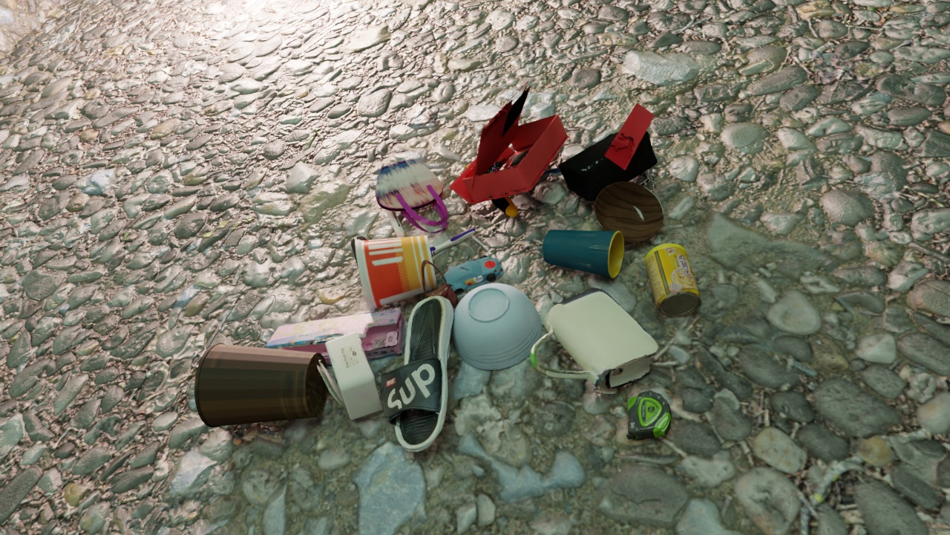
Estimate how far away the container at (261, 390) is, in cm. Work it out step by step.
Opposite edges: (194, 392), (323, 379)
Actual size ≈ 20.5 cm
Apparent size = √((323 - 194)² + (392 - 379)²) = 130 px
Focal length ≈ 680 px
Depth = focal length × actual size / apparent size = 680 × 20.5 / 130 = 107.2 cm
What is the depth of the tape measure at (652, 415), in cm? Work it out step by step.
Opposite edges: (649, 390), (649, 438)
Actual size ≈ 6.7 cm
Apparent size = 438 - 390 = 48 px
Depth = focal length × actual size / apparent size = 680 × 6.7 / 48 = 94.9 cm
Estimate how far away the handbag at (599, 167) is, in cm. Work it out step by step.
Opposite edges: (567, 186), (650, 140)
Actual size ≈ 17.6 cm
Apparent size = √((650 - 567)² + (186 - 140)²) = 95 px
Depth = focal length × actual size / apparent size = 680 × 17.6 / 95 = 126.0 cm
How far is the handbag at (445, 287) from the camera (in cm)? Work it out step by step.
Opposite edges: (422, 261), (454, 307)
Actual size ≈ 9.3 cm
Apparent size = √((454 - 422)² + (307 - 261)²) = 56 px
Depth = focal length × actual size / apparent size = 680 × 9.3 / 56 = 112.9 cm
